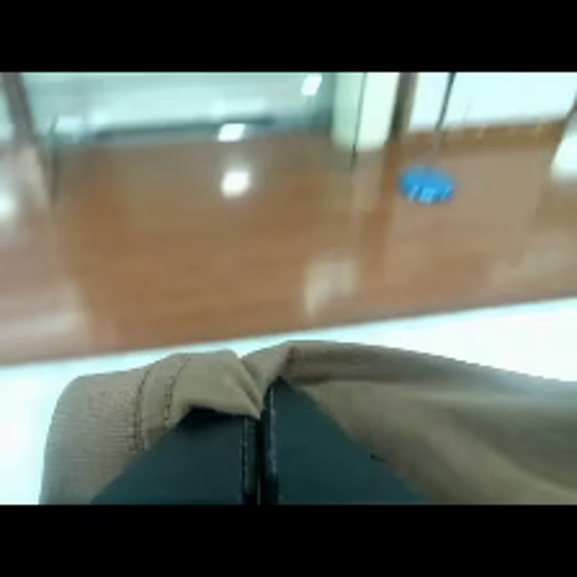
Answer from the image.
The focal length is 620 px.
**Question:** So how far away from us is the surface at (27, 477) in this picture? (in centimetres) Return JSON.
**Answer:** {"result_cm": 75.4}

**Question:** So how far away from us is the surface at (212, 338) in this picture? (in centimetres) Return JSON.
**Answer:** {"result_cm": 94.6}

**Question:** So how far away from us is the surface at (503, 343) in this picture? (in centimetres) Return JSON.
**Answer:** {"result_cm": 93.7}

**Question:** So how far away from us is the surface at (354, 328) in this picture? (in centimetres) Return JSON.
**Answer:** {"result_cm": 97.4}

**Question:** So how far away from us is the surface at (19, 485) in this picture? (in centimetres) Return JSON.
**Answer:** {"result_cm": 74.4}

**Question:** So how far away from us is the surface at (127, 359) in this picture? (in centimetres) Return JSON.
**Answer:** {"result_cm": 90.9}

